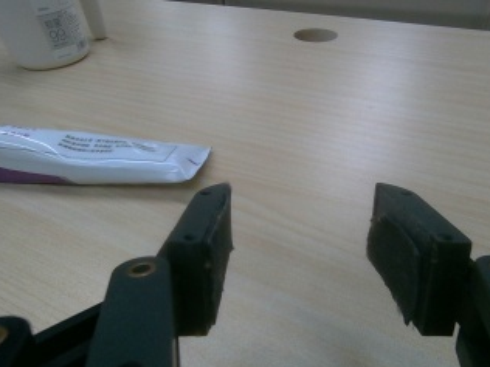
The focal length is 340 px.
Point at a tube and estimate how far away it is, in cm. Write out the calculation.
Pixel: (73, 155)
Opposite edges: (74, 183), (77, 132)
Size in pixels = sqrt((77 - 74)^2 + (183 - 132)^2) = 51 px
Physical size ≈ 3.0 cm
Depth = focal length * physical size / size in pixels = 340 * 3.0 / 51 = 20.0 cm
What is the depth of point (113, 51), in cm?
35.9
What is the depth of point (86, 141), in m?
0.188
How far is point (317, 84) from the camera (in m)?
0.286
